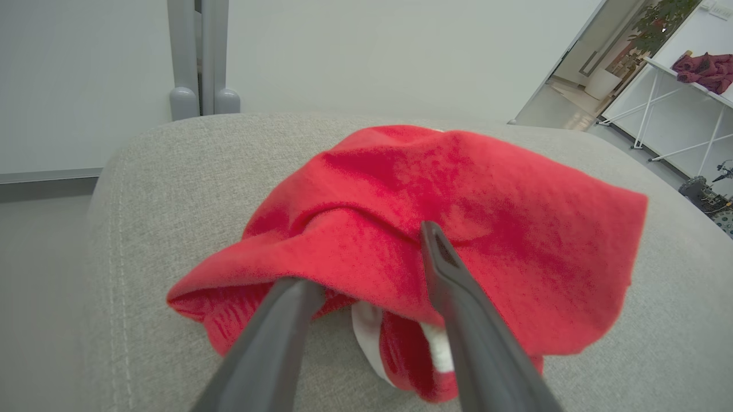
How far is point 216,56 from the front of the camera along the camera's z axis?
0.455 metres

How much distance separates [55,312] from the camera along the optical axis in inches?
15.03

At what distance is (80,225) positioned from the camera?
0.474 metres

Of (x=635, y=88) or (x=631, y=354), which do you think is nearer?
(x=631, y=354)

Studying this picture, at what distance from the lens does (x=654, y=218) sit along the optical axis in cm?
41.3

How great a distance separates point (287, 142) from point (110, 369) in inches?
7.41

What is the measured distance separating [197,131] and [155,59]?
29.2cm

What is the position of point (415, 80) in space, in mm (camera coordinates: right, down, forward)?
(122, -301, 682)

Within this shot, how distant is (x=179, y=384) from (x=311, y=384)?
60mm

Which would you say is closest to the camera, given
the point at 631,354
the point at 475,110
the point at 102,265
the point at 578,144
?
the point at 102,265

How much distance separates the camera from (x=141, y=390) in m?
0.125

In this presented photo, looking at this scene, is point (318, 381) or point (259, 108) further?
point (259, 108)

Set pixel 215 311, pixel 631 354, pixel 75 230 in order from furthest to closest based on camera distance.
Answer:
1. pixel 75 230
2. pixel 631 354
3. pixel 215 311

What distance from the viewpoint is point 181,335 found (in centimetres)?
13.7

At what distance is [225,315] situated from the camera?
4.48 inches

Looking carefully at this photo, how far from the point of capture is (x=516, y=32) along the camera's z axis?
71.2 cm

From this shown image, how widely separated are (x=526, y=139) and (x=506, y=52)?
41.5 centimetres

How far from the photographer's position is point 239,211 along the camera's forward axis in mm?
186

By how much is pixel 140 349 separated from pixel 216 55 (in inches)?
18.45

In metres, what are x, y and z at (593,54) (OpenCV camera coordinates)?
(3.189, -2.102, 3.805)

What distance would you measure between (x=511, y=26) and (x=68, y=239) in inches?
40.40

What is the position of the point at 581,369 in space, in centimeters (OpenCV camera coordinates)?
(13.9, 10.7, 17.6)

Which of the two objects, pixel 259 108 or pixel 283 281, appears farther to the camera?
pixel 259 108
